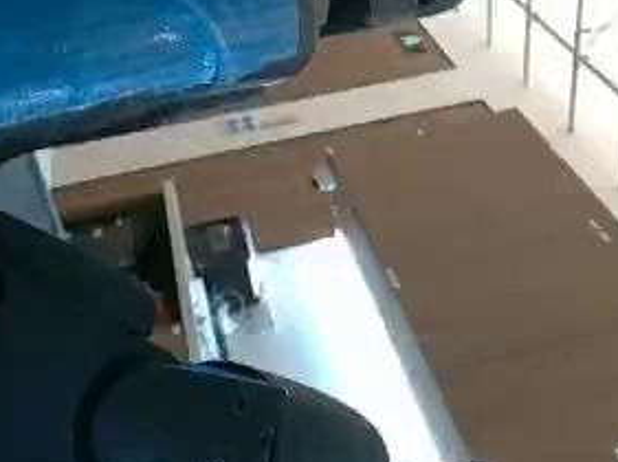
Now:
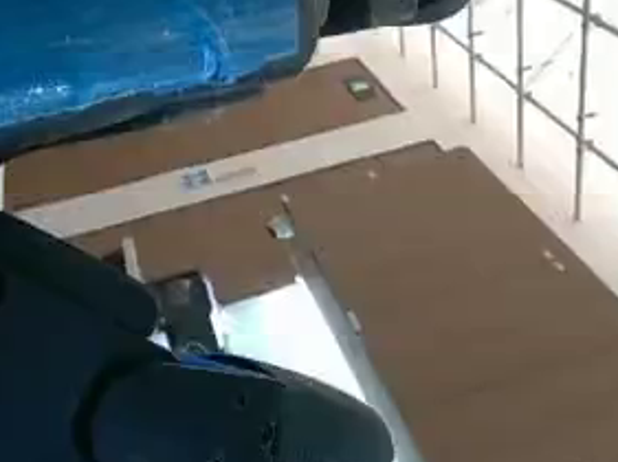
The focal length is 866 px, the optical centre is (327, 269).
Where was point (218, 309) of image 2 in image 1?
[256, 257]
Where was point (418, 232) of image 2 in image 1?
[463, 192]
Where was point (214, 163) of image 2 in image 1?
[258, 110]
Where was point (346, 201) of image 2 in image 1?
[391, 156]
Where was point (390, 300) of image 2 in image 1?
[429, 260]
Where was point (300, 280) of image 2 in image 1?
[339, 233]
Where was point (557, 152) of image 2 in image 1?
[610, 119]
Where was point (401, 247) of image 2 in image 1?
[444, 207]
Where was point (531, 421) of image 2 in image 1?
[564, 391]
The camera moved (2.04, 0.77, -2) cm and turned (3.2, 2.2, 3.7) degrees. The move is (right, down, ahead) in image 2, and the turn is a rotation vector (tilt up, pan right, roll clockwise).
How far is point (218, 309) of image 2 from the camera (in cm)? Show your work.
Same point in image 1: (256, 257)
Lens distortion: small
Corrected for the turn = (256, 257) rotated by (-3.2, -2.2, -3.7) degrees = (223, 311)
Disparity in x = 223 - 218 = 5 px, too small to triangulate
Depth ≈ 327.3 cm
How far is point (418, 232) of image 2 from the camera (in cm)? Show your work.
Same point in image 1: (463, 192)
Lens distortion: small
Corrected for the turn = (463, 192) rotated by (-3.2, -2.2, -3.7) degrees = (425, 233)
Disparity in x = 425 - 418 = 7 px, too small to triangulate
Depth ≈ 340.5 cm
